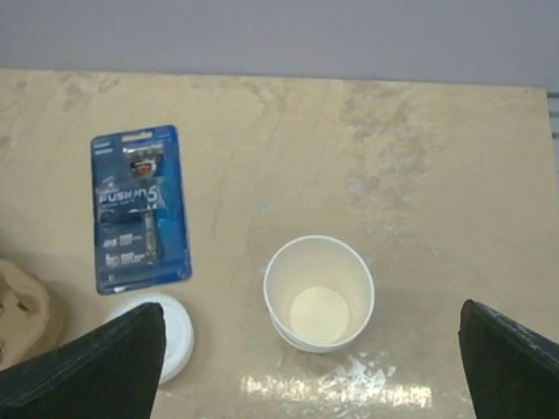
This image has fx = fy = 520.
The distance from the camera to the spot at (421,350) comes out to 513 mm.
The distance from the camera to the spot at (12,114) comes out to 668 mm.
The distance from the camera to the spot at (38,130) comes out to 656 mm.
